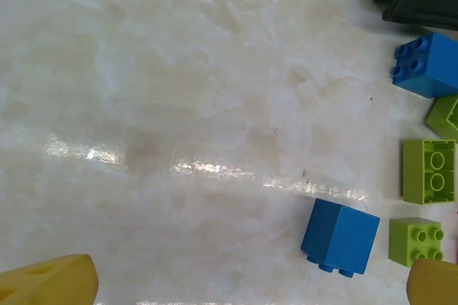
Keeping the blue cube brick at <340, 232> fixed, does the gripper need to slide rightward to come in line with it? (Y/N)
Y.
Would the fingertips end up beyond the blue cube brick at <340, 232> if the gripper moved forward exactly 10cm? (Y/N)
Y.
Can you say whether moving the gripper left would take it away from the longer lime brick at <428, 158>? (Y/N)
Y.
Is the longer lime brick at <428, 158> located up or down from the blue cube brick at <340, 232>, as seen in the picture?
Up.
Moving forward 20cm, would the gripper's fingertips go farther than the longer lime brick at <428, 158>? (Y/N)
Y.
